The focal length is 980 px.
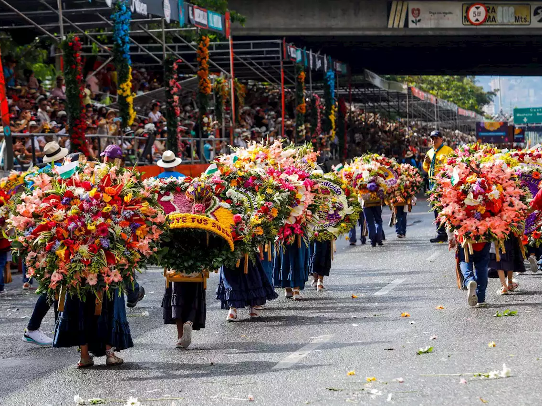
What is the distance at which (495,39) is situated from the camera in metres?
40.9

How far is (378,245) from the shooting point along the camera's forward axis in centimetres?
2163

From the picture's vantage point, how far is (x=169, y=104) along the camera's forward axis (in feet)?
83.1

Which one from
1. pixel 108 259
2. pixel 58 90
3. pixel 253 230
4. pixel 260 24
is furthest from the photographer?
pixel 260 24

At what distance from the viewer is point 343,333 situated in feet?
33.1

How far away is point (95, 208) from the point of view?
27.9 ft

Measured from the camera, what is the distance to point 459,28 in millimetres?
38148

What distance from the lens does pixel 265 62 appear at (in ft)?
123

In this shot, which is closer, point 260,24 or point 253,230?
point 253,230

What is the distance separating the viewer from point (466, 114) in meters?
78.9

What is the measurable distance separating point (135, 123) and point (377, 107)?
3927 centimetres

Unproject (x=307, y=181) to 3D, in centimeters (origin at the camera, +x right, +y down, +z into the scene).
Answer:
(49, -29, 1304)

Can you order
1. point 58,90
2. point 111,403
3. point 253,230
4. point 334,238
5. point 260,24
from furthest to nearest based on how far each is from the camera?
1. point 260,24
2. point 58,90
3. point 334,238
4. point 253,230
5. point 111,403

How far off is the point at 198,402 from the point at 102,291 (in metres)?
1.99

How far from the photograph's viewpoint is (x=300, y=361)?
8.61 metres

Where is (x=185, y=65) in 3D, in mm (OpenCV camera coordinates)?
(-3272, -5242, 37415)

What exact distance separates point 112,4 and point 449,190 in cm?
1188

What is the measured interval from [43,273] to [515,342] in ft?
14.4

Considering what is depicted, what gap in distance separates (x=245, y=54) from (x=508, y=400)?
30.6 meters

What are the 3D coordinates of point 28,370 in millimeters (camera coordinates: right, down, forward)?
(-2215, 1531, 8929)

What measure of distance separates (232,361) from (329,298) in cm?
462

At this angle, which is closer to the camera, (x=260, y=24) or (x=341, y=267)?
(x=341, y=267)

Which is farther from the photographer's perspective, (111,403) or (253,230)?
(253,230)
